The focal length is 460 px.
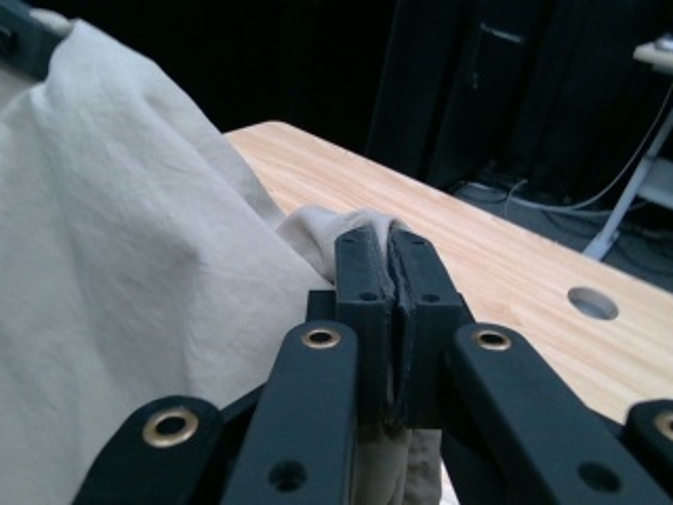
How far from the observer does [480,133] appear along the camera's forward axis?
190.5cm

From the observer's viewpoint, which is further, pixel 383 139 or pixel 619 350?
pixel 383 139

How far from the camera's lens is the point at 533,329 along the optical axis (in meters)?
0.420

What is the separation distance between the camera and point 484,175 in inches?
84.42

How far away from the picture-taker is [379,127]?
1.535m

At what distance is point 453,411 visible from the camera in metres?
0.073

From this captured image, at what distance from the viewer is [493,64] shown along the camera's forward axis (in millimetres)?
1681

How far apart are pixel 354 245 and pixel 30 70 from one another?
0.629ft

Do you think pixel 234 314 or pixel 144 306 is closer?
pixel 234 314

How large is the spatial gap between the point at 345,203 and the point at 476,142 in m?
1.531

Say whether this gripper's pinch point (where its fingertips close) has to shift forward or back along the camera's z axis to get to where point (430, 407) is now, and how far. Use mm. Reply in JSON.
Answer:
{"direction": "back", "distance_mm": 33}

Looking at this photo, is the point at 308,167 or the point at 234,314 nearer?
the point at 234,314

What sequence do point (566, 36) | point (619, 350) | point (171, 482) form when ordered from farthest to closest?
point (566, 36), point (619, 350), point (171, 482)

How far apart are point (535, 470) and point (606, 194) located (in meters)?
2.222

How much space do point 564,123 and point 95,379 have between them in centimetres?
216.2

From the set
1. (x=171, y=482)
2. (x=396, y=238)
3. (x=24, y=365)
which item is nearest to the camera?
(x=171, y=482)

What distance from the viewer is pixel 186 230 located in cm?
12.6

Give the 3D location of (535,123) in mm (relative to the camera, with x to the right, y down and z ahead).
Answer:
(882, -574, 2008)

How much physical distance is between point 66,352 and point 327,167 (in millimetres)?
521

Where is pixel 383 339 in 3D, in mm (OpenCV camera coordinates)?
(8, 15, 79)

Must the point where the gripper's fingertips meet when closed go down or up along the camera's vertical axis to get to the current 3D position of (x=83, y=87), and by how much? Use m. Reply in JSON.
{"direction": "up", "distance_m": 0.068}

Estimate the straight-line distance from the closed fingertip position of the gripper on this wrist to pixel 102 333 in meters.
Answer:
0.096

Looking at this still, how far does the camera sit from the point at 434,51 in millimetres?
1445

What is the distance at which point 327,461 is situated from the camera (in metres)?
0.049

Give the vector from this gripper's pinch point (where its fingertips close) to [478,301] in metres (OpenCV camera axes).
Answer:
(0.128, 0.042, 0.332)

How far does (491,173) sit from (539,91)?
0.409m

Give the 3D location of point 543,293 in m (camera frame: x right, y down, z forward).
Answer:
(0.214, 0.042, 0.468)
